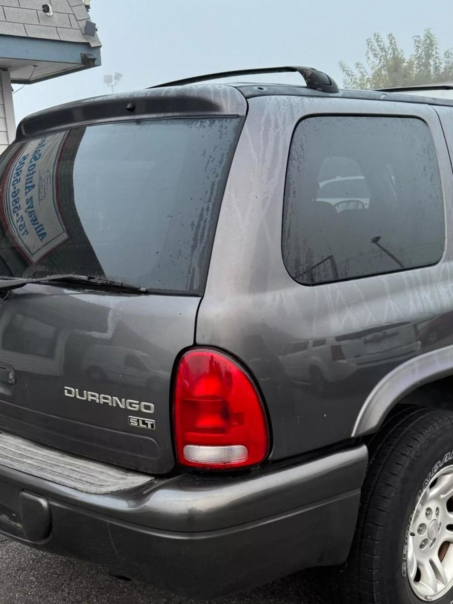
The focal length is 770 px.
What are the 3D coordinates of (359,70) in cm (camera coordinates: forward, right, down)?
(5003, 832, -1432)

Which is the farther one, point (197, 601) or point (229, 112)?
point (197, 601)

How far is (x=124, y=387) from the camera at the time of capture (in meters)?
2.13

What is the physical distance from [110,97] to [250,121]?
610 mm

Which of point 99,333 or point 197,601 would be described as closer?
point 99,333

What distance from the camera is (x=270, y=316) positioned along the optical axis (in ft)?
6.89

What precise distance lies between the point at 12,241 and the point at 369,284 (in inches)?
48.2

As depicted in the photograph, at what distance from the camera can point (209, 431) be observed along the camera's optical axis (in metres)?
2.04

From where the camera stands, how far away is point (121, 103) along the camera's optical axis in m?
2.60

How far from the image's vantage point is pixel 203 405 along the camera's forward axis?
80.0 inches

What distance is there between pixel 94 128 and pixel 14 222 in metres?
0.43

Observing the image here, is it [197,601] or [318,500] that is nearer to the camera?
[318,500]

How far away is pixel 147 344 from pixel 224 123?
0.70 meters

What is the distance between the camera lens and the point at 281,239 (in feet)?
7.23

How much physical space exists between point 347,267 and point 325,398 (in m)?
0.42

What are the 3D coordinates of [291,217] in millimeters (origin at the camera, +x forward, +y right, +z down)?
(2251, 186, -240)

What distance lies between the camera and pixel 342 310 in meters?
2.27

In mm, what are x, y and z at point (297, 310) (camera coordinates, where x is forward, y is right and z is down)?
(2166, 198, 25)

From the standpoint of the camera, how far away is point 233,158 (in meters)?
2.23

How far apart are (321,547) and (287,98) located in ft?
4.42

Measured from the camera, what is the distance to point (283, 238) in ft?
7.25
